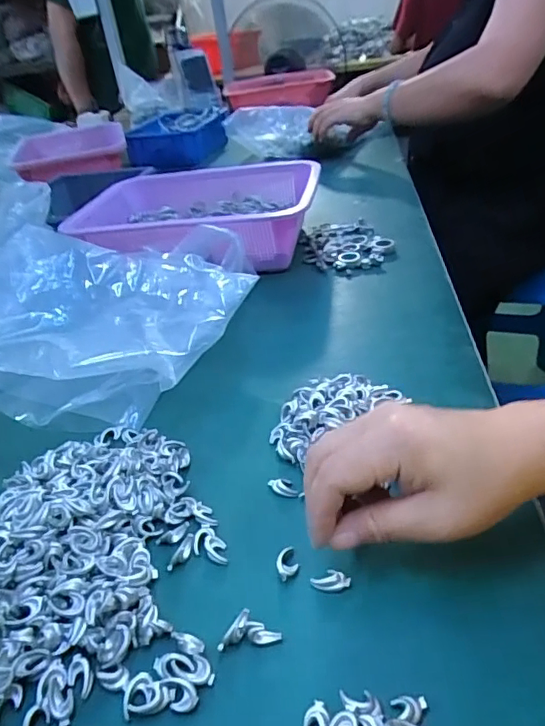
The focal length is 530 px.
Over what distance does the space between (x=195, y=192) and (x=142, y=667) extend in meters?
0.651

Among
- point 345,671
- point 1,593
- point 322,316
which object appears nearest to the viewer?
point 345,671

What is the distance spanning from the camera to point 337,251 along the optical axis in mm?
660

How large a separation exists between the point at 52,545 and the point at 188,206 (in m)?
0.573

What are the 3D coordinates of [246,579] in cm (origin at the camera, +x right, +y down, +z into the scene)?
(-1.5, 12.3, 30.0)

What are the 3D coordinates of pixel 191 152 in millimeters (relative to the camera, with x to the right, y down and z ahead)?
(-176, -459, 1151)

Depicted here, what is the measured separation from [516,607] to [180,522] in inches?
7.70

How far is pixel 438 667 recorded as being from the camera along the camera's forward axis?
24.9 centimetres

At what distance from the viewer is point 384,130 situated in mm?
1030

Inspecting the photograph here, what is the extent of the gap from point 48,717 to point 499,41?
3.027 ft

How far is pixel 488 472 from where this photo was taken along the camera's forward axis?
249 millimetres

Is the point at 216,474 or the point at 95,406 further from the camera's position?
the point at 95,406

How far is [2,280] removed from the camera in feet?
1.833

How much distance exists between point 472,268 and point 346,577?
885mm

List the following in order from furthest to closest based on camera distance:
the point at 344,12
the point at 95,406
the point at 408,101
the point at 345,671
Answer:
the point at 344,12 → the point at 408,101 → the point at 95,406 → the point at 345,671

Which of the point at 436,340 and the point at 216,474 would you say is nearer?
the point at 216,474

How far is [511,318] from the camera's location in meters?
1.477

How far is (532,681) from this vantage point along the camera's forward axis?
0.239m

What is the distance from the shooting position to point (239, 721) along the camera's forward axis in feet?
0.786

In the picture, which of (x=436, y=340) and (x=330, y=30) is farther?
(x=330, y=30)

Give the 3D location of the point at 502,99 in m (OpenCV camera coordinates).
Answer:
(0.340, -0.391, 0.784)

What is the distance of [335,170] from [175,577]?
838mm

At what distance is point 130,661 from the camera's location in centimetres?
26.6
